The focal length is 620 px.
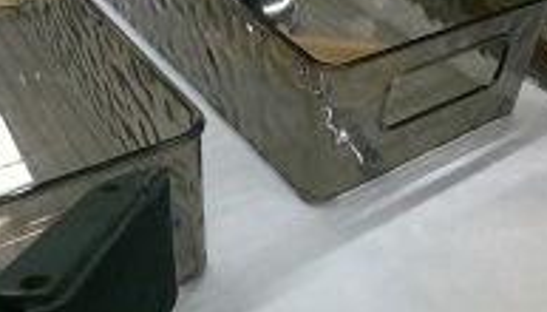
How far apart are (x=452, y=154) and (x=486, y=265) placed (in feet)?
0.247

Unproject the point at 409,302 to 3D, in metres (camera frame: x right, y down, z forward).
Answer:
(0.056, 0.059, 0.245)

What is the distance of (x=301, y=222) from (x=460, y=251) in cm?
7.2

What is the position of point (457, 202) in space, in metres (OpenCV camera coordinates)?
(0.089, 0.023, 0.289)

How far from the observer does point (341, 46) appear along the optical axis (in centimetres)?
38.8

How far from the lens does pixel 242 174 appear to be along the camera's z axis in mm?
302

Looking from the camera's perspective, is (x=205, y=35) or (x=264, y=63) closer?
(x=264, y=63)

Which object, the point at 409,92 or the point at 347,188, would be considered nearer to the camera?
the point at 347,188

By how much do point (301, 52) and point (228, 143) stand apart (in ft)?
0.293

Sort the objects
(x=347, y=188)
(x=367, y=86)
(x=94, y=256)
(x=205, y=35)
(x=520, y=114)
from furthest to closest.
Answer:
(x=520, y=114), (x=205, y=35), (x=347, y=188), (x=367, y=86), (x=94, y=256)

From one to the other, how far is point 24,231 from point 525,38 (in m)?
0.244

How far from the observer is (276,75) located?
26.8 cm

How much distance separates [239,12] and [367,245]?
11.7 centimetres

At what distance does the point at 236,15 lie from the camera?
279 mm

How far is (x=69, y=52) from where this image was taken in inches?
13.00

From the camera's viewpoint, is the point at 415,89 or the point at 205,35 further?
the point at 415,89

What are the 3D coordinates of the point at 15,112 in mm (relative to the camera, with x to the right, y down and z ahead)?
(-130, -22, 330)

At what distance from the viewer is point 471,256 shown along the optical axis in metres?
0.263

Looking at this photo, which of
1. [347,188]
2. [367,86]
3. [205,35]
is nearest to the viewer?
[367,86]

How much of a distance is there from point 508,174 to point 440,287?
8.8cm

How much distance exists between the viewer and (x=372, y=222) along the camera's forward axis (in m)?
0.279

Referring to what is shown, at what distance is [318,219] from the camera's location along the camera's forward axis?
280 millimetres

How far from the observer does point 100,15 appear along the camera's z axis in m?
0.266
